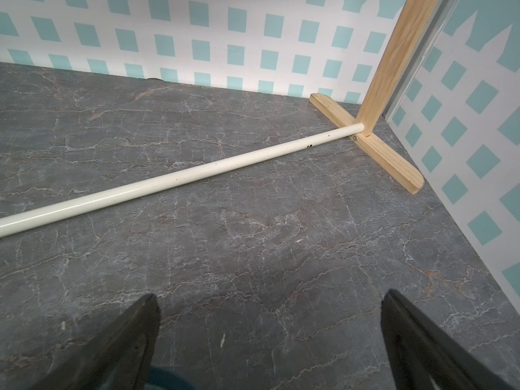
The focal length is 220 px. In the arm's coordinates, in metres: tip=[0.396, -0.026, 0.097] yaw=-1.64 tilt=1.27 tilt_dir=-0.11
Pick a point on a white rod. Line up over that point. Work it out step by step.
White rod: pixel (160, 186)
Going straight down, the gripper lands at: (256, 360)
Offset right in the picture ≈ -0.108 m
Offset up in the picture ≈ 0.133 m
Picture right, in the arm's axes = (cos(yaw), sin(yaw)) = (cos(-1.64), sin(-1.64)) = (-0.069, -0.998)
Picture up, in the arm's axes = (-sin(yaw), cos(yaw)) = (0.998, -0.069)
Move = offset right × picture right + offset up × picture up = -0.108 × (-0.069, -0.998) + 0.133 × (0.998, -0.069) = (0.140, 0.099) m
New position = tip + move = (0.396, -0.026) + (0.140, 0.099) = (0.536, 0.073) m
Distance to move = √(0.140² + 0.099²) = 0.171 m
Lined up to begin with (within 0.02 m)? 0.171 ≥ 0.02, so no
